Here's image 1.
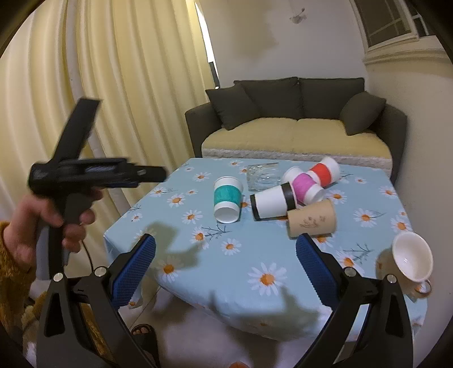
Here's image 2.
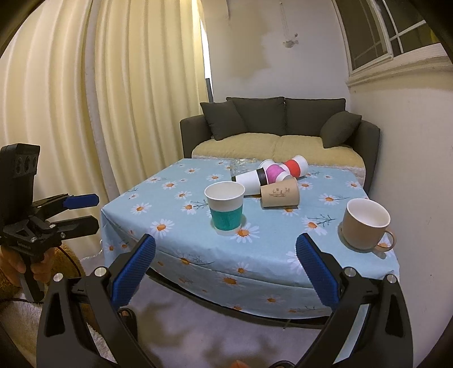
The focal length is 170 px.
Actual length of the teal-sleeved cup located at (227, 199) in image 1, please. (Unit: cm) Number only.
11.0
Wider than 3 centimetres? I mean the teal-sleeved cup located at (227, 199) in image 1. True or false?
true
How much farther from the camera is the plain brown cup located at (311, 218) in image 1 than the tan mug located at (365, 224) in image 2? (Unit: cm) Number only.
6.6
